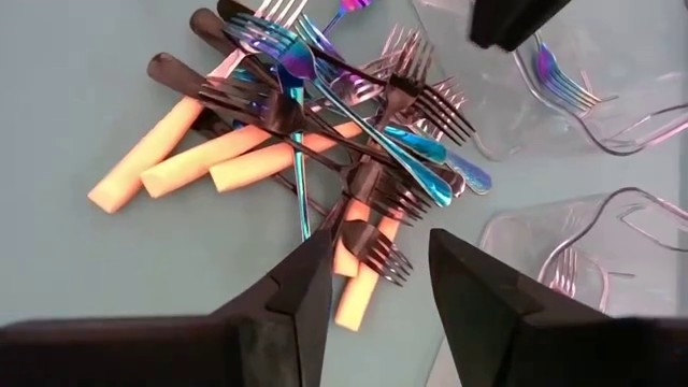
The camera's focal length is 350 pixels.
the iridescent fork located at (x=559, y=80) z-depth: 32 centimeters
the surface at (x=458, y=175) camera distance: 28 centimeters
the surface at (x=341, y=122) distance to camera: 26 centimeters
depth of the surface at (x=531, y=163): 31 centimeters
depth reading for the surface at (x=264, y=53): 23 centimeters
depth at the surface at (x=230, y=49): 23 centimeters
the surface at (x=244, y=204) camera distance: 24 centimeters
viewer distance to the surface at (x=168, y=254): 23 centimeters
